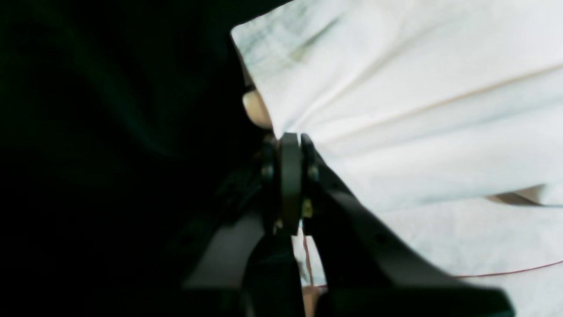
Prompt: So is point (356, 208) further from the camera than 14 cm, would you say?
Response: No

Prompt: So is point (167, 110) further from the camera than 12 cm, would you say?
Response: Yes

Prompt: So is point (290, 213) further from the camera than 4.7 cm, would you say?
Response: Yes

